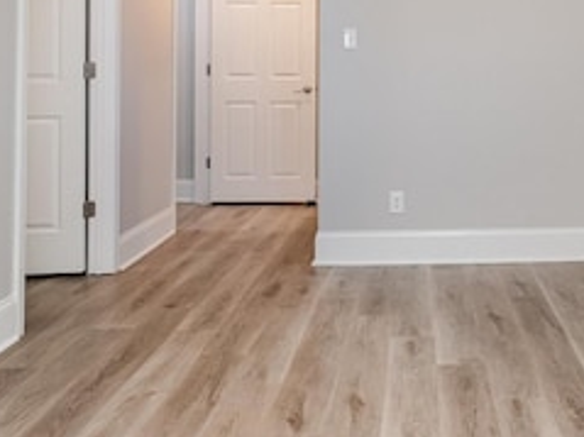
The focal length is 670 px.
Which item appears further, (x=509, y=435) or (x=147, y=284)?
(x=147, y=284)

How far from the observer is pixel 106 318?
11.2 ft

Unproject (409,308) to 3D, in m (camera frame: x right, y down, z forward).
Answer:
(0.57, 0.42, 3.22)

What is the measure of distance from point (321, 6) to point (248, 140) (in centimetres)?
233

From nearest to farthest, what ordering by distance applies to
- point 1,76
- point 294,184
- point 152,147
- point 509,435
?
point 509,435
point 1,76
point 152,147
point 294,184

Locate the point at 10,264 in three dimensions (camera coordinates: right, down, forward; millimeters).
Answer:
(-1092, 150, 3175)

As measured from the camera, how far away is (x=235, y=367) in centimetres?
276

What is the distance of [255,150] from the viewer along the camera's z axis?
596 cm

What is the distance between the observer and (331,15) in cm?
375

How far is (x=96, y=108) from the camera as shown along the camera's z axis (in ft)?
12.9

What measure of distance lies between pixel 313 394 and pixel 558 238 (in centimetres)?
195

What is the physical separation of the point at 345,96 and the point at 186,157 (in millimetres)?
2629

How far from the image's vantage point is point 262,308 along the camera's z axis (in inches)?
133

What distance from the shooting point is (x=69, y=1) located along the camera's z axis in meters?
3.81

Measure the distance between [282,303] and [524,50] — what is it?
191cm

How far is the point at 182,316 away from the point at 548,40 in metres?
2.40

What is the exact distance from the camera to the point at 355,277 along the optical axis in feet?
12.4

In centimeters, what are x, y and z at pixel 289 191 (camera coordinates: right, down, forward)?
(2, -26, 596)

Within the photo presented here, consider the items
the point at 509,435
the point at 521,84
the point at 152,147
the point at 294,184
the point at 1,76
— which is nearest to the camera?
the point at 509,435

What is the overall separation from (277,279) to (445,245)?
0.95m

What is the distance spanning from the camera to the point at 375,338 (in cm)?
291

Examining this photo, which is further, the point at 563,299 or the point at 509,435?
the point at 563,299
